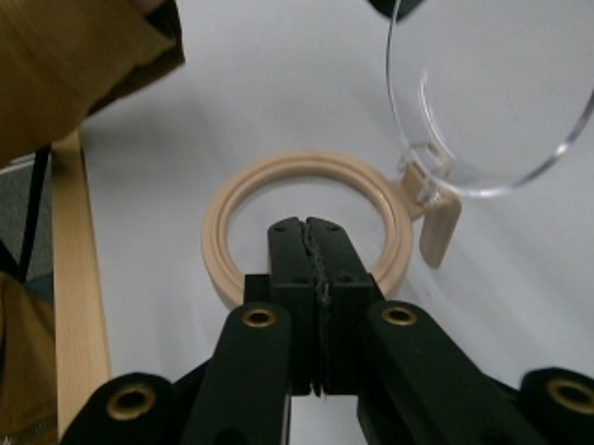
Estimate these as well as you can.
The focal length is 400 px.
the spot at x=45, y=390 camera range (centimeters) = 24.6
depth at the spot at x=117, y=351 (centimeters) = 21.9
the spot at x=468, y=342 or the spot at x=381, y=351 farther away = spot at x=468, y=342
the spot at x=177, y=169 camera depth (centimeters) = 29.5
